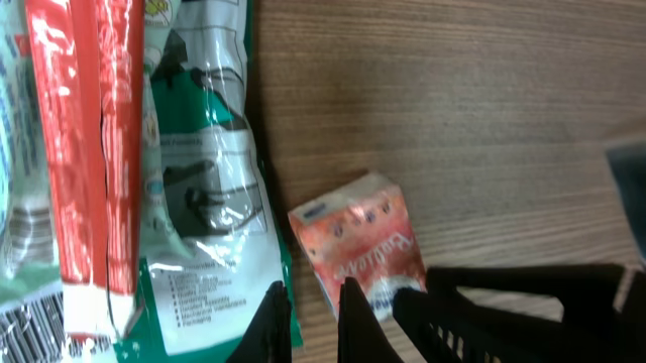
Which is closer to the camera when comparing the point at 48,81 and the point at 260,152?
the point at 48,81

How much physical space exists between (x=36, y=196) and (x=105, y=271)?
30mm

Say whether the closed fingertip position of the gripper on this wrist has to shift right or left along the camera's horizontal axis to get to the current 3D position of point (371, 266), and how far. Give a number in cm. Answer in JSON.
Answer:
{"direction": "right", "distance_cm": 2.5}

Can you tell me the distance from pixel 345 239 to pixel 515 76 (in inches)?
5.41

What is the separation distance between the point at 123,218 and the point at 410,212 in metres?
0.146

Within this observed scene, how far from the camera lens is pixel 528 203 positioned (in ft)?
0.716

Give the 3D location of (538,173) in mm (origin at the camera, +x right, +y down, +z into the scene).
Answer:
(141, -5, 213)

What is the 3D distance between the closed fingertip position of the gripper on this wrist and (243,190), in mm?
62

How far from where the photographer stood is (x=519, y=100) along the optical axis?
0.631ft

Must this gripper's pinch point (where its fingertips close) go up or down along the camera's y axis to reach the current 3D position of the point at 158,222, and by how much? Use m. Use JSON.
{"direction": "up", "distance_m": 0.020}

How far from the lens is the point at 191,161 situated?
135 mm

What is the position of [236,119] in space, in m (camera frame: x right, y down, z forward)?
(-0.034, -0.025, 0.129)

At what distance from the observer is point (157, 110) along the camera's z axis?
0.128 m

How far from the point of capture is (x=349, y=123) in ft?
0.543

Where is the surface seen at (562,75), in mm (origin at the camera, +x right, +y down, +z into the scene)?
(145, -65, 196)

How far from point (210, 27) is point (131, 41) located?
40 millimetres

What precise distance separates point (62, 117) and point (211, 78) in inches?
2.01

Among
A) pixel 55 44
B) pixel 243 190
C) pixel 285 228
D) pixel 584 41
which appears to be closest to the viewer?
pixel 55 44

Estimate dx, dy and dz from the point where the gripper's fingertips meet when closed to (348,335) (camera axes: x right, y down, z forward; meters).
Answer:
(0.006, -0.002, -0.028)

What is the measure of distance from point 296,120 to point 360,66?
0.135 feet

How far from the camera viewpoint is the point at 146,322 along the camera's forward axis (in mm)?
148

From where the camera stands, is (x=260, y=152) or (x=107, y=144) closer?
(x=107, y=144)

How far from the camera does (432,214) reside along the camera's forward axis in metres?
0.197

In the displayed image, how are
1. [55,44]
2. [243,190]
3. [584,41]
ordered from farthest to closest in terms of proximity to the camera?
1. [584,41]
2. [243,190]
3. [55,44]

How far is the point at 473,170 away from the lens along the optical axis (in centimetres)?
19.7

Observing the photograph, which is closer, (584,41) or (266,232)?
(266,232)

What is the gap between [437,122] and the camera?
18.0 centimetres
